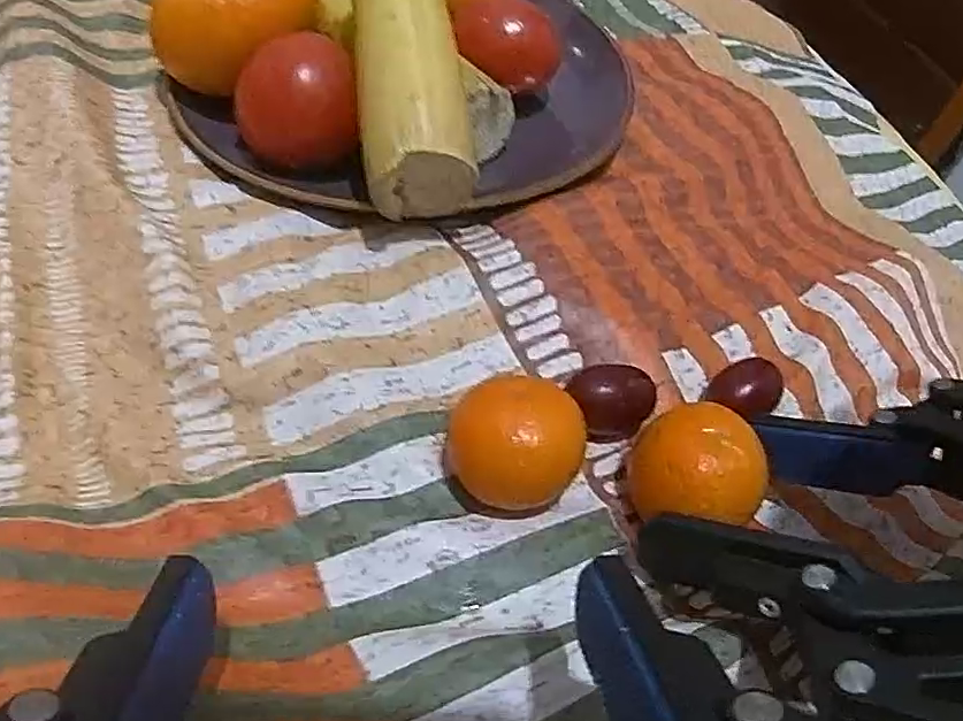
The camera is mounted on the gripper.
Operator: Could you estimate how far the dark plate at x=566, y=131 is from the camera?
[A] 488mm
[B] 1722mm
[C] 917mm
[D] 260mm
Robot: [D]
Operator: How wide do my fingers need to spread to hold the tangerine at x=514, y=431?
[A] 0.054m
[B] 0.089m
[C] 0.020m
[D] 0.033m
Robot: [D]
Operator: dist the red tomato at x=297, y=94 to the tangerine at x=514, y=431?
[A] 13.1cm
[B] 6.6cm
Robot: [A]
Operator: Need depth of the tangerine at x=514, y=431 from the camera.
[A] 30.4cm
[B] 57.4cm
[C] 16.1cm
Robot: [C]
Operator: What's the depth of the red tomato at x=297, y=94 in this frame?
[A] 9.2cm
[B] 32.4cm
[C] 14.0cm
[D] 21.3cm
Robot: [D]
